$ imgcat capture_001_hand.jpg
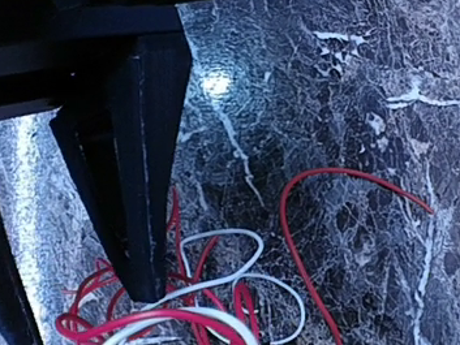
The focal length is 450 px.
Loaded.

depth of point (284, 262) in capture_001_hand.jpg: 270 mm
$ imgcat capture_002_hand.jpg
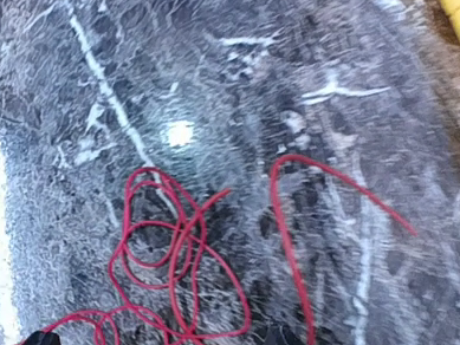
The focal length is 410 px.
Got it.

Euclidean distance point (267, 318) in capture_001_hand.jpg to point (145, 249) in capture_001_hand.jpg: 157 mm
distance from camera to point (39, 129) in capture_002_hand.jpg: 243 mm
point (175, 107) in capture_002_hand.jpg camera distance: 258 mm
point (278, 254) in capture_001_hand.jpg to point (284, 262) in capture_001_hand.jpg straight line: 6 mm
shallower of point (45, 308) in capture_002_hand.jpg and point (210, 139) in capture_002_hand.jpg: point (45, 308) in capture_002_hand.jpg
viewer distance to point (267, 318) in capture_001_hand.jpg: 261 mm
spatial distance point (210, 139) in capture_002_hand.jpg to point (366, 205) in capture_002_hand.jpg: 107 mm
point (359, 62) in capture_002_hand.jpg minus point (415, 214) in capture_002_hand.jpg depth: 38 mm
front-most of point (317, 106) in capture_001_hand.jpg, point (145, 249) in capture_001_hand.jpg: point (145, 249) in capture_001_hand.jpg
